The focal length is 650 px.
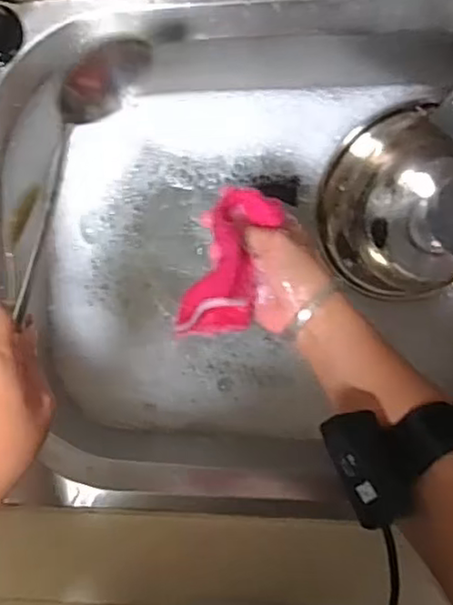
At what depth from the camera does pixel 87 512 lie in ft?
1.650

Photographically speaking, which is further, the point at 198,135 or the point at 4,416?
the point at 198,135

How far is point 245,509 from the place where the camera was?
548 mm

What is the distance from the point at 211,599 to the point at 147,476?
0.117m

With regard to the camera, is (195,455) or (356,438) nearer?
(356,438)

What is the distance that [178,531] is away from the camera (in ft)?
1.647

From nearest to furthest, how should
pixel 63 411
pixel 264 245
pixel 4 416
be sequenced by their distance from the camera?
pixel 4 416 → pixel 264 245 → pixel 63 411

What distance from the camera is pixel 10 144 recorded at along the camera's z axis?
0.529 meters

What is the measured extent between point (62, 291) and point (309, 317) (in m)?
0.260

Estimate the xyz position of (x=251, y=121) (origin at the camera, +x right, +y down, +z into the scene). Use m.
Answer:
(0.021, -0.167, 0.631)

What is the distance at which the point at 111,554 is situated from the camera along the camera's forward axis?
49.9 cm

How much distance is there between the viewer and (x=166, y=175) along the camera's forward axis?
63.7 centimetres

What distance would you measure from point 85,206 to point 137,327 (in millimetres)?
127

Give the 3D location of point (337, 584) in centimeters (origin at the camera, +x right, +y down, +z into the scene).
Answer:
(8.2, 21.0, 47.6)

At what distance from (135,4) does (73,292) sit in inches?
10.72

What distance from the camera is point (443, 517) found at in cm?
38.4

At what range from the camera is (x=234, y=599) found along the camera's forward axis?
1.585 ft

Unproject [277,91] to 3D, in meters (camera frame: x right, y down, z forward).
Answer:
(0.045, -0.194, 0.633)

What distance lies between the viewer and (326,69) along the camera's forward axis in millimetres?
624

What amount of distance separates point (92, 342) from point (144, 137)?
0.201 meters

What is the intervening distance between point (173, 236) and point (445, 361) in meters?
0.276

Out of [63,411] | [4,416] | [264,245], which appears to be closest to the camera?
[4,416]

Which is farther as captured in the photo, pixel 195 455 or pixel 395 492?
pixel 195 455
